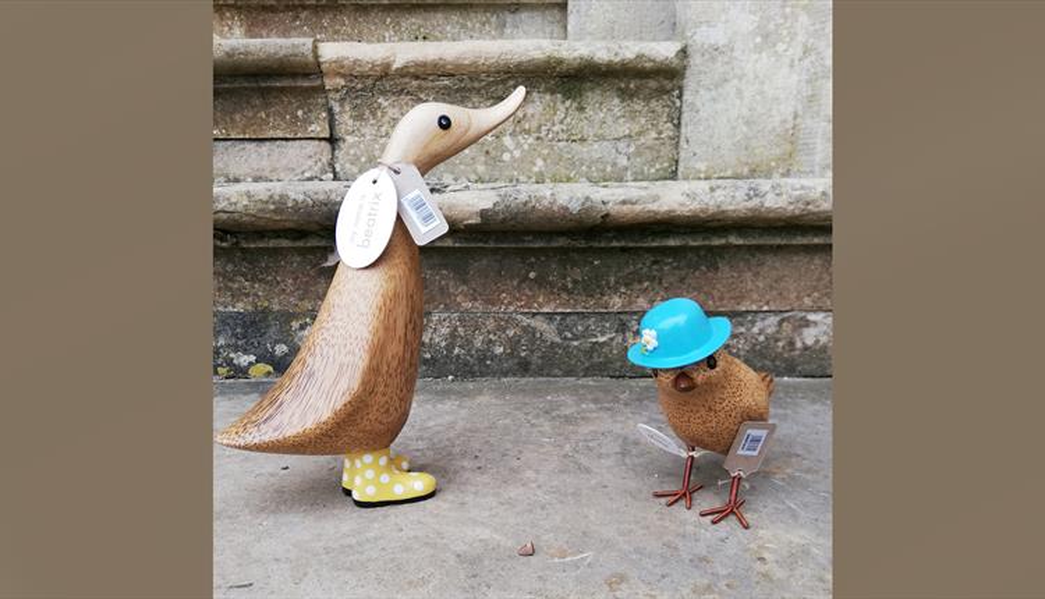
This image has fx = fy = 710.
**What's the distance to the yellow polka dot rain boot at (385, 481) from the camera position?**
50.7 cm.

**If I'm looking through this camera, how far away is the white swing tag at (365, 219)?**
49.4 cm.

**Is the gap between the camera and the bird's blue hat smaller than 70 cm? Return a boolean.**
True

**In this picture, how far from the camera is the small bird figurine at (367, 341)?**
47.5 cm.

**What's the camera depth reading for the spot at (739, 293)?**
76.0 cm.

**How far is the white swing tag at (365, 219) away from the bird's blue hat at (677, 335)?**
22.8 cm.

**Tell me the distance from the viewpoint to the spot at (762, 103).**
74.3 cm.

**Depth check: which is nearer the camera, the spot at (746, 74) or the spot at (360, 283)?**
The spot at (360, 283).

